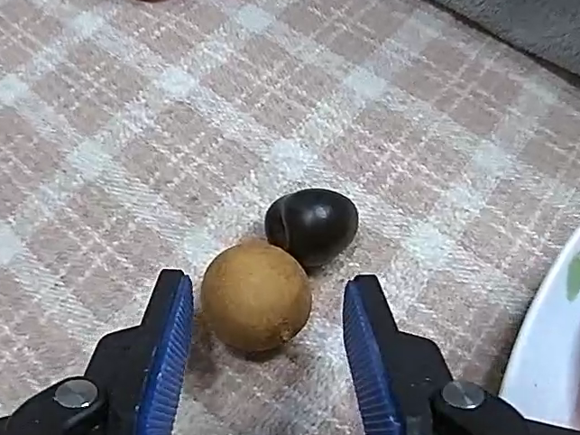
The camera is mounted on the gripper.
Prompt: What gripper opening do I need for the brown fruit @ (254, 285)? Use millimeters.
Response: Looks like 27 millimeters.

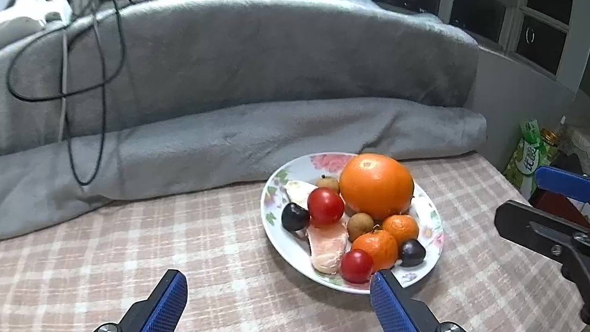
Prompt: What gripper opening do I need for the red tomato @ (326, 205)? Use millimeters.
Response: Looks like 31 millimeters.

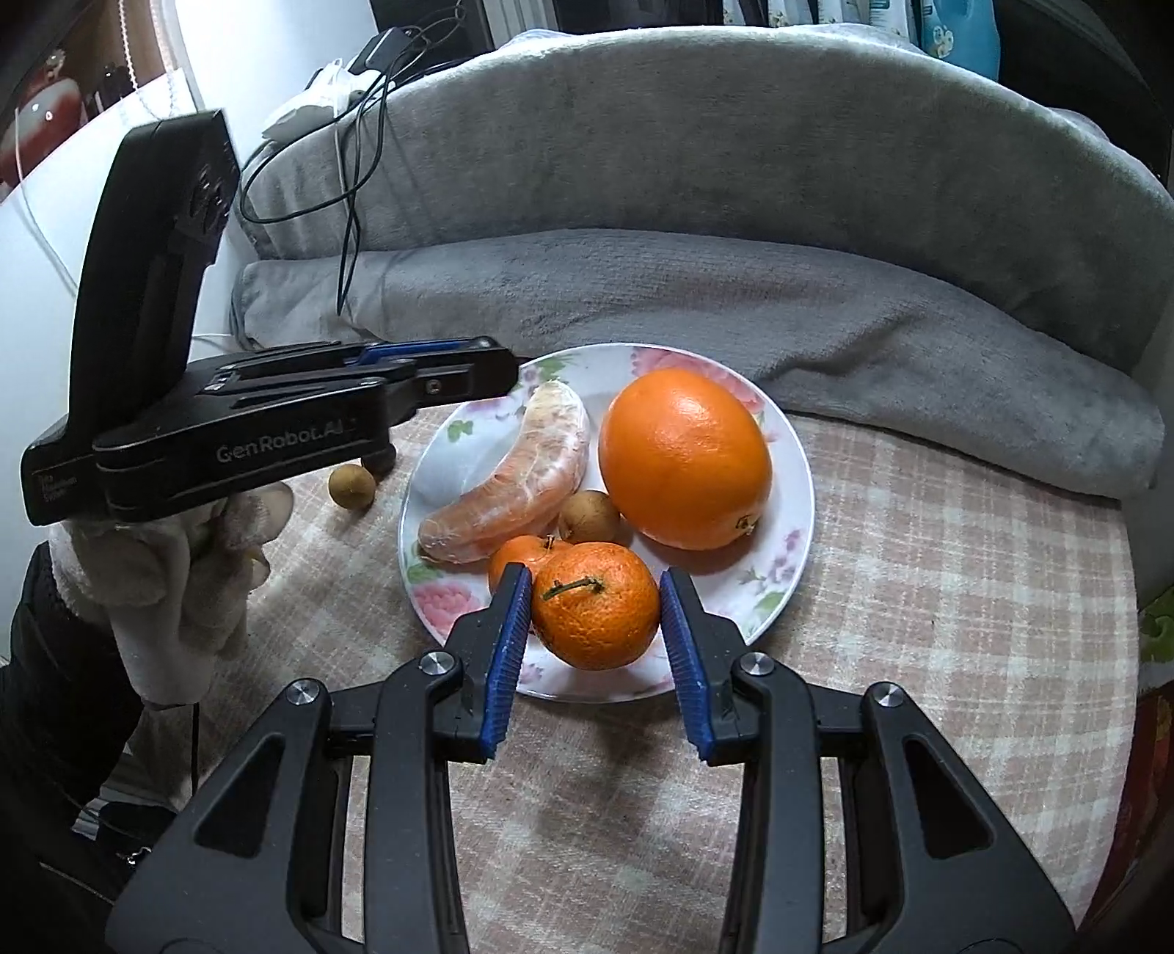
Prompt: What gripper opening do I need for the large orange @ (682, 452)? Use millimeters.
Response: Looks like 62 millimeters.

